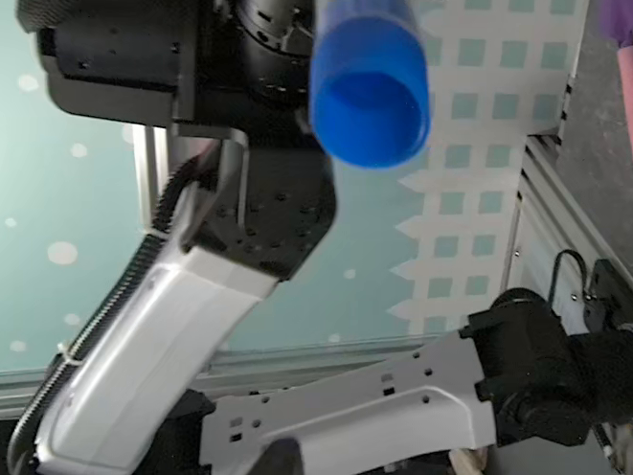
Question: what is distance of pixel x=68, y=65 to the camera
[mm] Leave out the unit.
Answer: 281

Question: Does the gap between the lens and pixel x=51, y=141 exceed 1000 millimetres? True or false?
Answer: False

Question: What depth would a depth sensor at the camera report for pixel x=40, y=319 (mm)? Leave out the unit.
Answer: 823

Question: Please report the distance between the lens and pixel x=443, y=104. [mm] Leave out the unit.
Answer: 709

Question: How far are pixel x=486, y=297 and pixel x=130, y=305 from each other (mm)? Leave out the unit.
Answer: 587

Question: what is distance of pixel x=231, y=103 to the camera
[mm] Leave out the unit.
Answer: 295

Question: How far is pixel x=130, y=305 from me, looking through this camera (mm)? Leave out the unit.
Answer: 369

